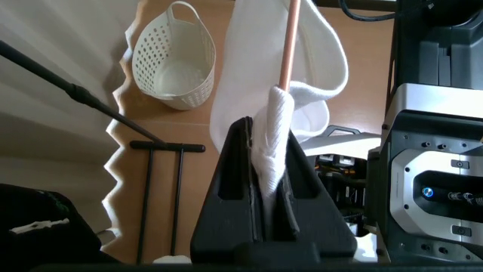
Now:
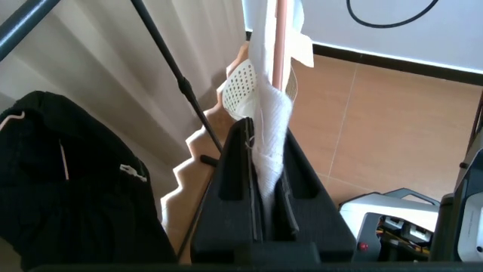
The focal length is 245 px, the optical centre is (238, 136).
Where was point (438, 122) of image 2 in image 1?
[347, 53]
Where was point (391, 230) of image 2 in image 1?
[324, 163]
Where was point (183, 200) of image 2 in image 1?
[127, 194]
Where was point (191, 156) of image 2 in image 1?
[119, 146]
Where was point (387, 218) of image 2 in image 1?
[321, 155]
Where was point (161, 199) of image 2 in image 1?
[103, 201]
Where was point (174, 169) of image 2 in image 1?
[105, 165]
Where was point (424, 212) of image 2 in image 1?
[348, 143]
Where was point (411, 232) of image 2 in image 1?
[340, 161]
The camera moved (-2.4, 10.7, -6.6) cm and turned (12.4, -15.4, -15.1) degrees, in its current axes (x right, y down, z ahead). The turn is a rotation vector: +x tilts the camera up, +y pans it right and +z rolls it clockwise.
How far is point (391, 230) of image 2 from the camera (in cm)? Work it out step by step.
In image 1: (324, 163)
Lens distortion: small
With the camera's turn undone = (324, 163) rotated by (-12.4, 15.4, 15.1) degrees = (395, 264)
Shift in y = 264 − 230 = 34 px
Pixels from centre = 264 − 136 = 128 px
Depth = (focal length × move down − pixels from centre × move ahead) / shift = (245 × 10.7 − 128 × (-6.6)) / 34 = (2621.5 − (-844.8)) / 34 = 3466.3 / 34 = 102.0 cm
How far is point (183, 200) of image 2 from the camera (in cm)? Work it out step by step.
In image 1: (127, 194)
Lens distortion: small
With the camera's turn undone = (127, 194) rotated by (-12.4, 15.4, 15.1) degrees = (177, 223)
Shift in y = 223 − 200 = 23 px
Pixels from centre = 223 − 136 = 87 px
Depth = (focal length × move down − pixels from centre × move ahead) / shift = (245 × 10.7 − 87 × (-6.6)) / 23 = (2621.5 − (-574.2)) / 23 = 3195.7 / 23 = 138.9 cm
